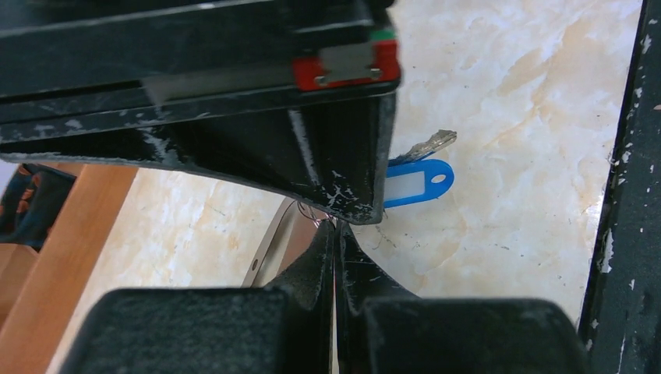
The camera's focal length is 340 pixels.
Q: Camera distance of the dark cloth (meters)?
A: About 0.36 metres.
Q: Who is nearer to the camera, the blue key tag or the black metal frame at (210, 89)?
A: The black metal frame.
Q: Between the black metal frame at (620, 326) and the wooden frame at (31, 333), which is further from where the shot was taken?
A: The wooden frame.
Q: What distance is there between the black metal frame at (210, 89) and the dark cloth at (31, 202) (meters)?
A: About 0.43 metres.
